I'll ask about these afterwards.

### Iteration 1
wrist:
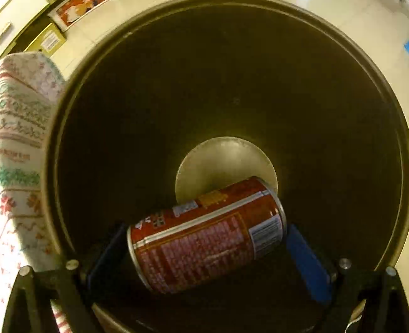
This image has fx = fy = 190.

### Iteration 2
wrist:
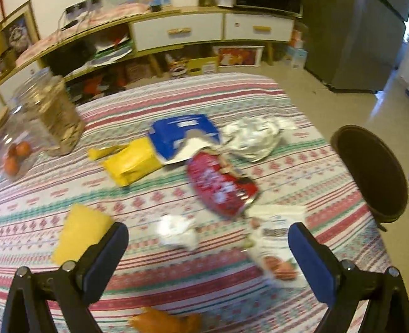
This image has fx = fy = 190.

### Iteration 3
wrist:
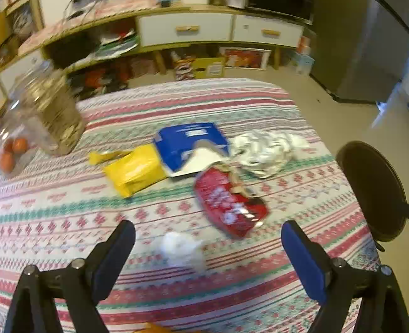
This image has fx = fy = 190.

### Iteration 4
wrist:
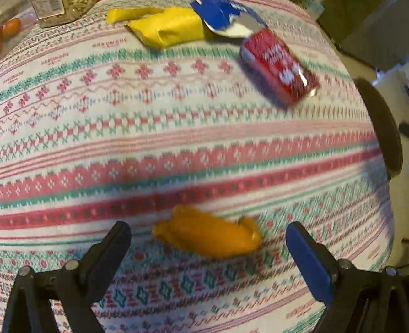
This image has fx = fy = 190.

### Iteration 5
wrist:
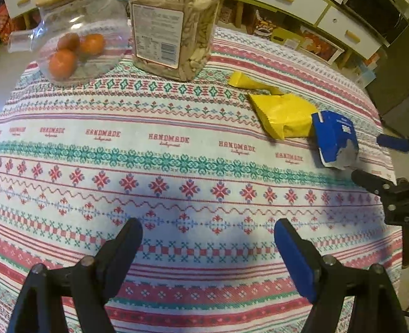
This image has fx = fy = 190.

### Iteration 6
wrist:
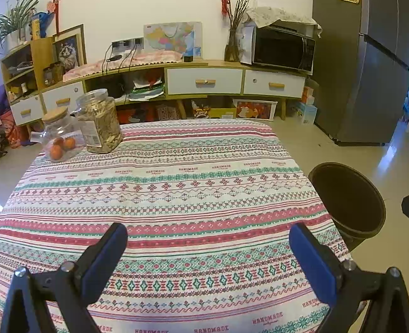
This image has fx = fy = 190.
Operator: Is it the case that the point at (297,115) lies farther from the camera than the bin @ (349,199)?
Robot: Yes.
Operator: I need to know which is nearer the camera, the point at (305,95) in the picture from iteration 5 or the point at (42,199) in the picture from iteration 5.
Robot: The point at (42,199) in the picture from iteration 5.
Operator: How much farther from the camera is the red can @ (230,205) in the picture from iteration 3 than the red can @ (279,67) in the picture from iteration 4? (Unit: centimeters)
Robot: 3.9 cm.
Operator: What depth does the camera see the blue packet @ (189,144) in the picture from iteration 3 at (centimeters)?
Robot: 24.9 cm.
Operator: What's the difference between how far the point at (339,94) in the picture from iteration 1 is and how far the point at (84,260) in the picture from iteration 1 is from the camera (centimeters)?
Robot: 4.1 cm.
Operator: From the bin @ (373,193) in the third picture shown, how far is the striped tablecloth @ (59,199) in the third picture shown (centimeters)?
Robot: 72.0 cm.
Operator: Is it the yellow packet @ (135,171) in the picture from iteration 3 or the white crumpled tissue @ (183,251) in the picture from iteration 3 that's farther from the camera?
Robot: The yellow packet.
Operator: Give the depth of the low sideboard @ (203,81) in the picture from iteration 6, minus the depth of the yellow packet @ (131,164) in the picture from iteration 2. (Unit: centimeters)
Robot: 84.8 cm.
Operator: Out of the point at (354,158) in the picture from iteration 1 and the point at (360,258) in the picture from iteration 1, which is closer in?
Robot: The point at (360,258) in the picture from iteration 1.
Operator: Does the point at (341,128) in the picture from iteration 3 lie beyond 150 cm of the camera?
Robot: No.
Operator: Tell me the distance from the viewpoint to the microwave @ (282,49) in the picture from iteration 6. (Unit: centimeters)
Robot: 96.3 cm.
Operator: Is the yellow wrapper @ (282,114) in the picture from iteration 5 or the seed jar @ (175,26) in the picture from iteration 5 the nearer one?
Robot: The seed jar.
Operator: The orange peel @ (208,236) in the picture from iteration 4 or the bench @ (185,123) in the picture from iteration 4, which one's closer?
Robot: The orange peel.
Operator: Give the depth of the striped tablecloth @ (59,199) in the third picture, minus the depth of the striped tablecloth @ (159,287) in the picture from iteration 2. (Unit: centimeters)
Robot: 4.5 cm.
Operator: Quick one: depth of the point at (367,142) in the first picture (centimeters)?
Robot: 9.8 cm.
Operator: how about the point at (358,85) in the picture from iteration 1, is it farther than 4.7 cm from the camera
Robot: Yes.
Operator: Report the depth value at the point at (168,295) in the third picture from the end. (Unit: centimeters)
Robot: 11.8 cm.
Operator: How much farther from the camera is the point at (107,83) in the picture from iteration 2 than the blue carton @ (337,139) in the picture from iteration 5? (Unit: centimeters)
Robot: 66.3 cm.
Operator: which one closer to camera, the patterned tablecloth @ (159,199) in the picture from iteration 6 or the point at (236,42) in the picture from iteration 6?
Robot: The patterned tablecloth @ (159,199) in the picture from iteration 6.
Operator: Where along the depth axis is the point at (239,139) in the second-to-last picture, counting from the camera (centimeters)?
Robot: 20.0 cm.
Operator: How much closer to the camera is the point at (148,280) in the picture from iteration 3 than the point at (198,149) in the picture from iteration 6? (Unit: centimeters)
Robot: 28.0 cm.
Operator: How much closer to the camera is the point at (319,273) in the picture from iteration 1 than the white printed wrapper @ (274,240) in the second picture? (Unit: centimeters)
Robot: 12.7 cm.
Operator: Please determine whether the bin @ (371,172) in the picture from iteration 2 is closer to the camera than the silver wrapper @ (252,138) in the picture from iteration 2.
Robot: No.
